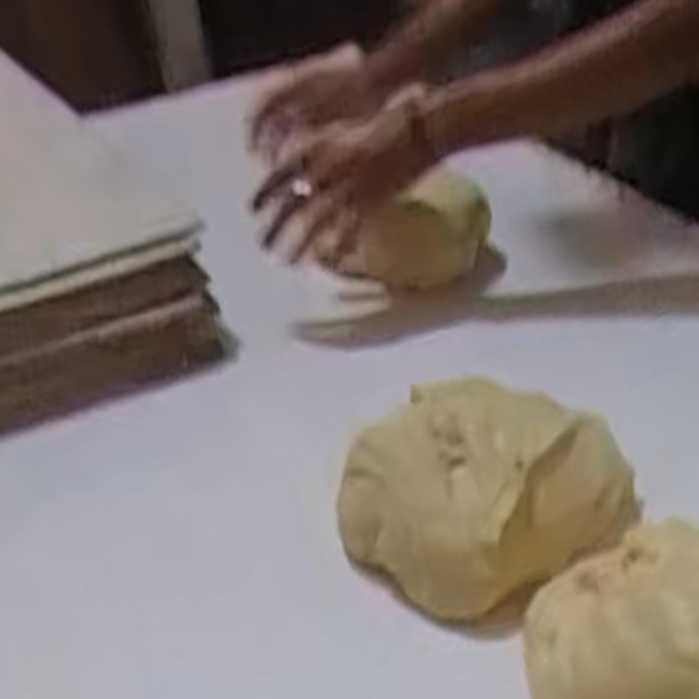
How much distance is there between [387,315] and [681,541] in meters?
0.474

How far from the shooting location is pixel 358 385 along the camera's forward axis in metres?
1.071

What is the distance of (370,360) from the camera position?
1.072 m

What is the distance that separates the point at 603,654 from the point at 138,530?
51.5 centimetres

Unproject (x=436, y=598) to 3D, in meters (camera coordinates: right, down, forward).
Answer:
(0.050, 0.146, 0.725)

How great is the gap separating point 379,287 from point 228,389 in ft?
0.565

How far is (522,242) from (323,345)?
0.870 ft

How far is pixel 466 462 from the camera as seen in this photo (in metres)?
0.763

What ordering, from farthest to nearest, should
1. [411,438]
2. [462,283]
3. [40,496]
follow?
[462,283] > [40,496] > [411,438]

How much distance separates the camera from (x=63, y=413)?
101.3 cm

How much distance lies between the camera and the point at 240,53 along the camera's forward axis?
2334 mm

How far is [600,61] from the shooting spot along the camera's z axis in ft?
3.342

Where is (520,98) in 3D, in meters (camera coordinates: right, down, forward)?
(0.140, -0.201, 1.031)

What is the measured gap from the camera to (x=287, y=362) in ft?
3.470

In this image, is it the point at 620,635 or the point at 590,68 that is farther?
the point at 590,68

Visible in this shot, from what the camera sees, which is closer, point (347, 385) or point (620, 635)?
point (620, 635)

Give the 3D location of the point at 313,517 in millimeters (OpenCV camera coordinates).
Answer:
(-30, 139, 1038)

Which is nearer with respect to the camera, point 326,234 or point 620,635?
point 620,635

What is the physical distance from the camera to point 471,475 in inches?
29.98

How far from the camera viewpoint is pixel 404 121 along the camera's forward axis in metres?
1.037

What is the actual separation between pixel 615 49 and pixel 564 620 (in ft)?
1.745

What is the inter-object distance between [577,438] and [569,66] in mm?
357

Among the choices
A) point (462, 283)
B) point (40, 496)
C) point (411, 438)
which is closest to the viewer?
point (411, 438)
